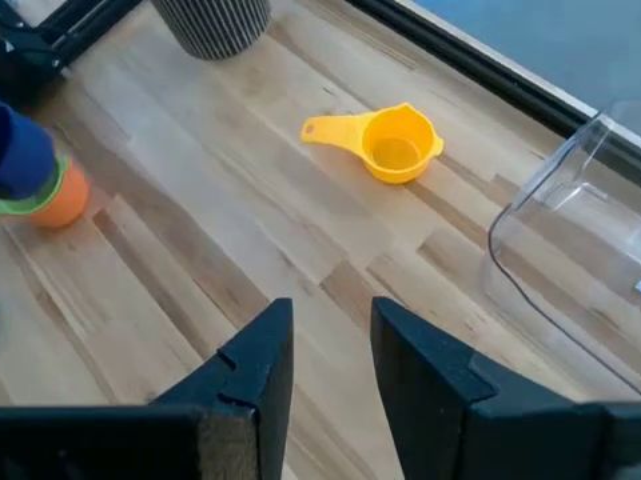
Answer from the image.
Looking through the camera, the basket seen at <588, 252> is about 40.1 cm away.
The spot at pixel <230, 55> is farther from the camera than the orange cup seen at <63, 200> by 8.0 cm.
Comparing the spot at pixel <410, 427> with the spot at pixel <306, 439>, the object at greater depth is the spot at pixel <306, 439>.
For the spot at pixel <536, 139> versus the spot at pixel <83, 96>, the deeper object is the spot at pixel <83, 96>.
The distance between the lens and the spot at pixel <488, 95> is 46.5 cm.
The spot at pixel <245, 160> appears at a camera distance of 48.4 cm.
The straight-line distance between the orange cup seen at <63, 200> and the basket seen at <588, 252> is 52.5 cm.
